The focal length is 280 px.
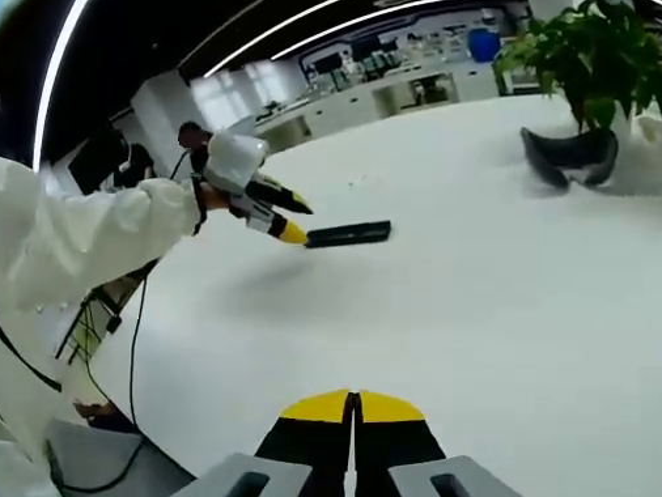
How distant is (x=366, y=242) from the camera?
409 millimetres

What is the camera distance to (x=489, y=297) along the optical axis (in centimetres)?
24.8

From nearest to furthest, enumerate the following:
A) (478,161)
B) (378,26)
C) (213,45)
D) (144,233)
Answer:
(144,233) → (478,161) → (213,45) → (378,26)

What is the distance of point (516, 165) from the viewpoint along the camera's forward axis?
0.404m

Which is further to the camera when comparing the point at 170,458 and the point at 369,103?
the point at 369,103

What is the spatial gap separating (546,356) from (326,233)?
359mm

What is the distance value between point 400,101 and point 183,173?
255.1 centimetres

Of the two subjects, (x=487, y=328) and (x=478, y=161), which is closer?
(x=487, y=328)

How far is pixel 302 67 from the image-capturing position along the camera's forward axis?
4230mm

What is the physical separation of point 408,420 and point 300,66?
17.721 ft

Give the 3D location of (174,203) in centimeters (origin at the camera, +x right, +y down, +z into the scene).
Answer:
(-20.7, -6.0, 32.0)

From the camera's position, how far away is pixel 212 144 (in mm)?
311

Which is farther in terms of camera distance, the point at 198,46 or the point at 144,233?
the point at 198,46

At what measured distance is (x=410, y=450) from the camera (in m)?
0.060

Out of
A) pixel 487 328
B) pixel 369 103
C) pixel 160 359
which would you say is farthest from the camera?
pixel 369 103

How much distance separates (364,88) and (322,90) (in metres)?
2.467

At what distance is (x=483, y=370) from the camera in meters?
0.195

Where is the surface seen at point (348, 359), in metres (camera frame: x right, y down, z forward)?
(0.017, 0.113, 0.267)

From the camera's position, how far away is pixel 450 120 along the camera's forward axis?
71.1cm

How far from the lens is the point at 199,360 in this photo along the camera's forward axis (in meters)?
0.355

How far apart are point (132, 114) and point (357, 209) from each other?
422.8cm

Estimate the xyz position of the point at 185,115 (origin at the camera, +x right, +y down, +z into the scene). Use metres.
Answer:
(-1.976, -1.780, 3.023)

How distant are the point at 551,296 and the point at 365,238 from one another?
0.268 m
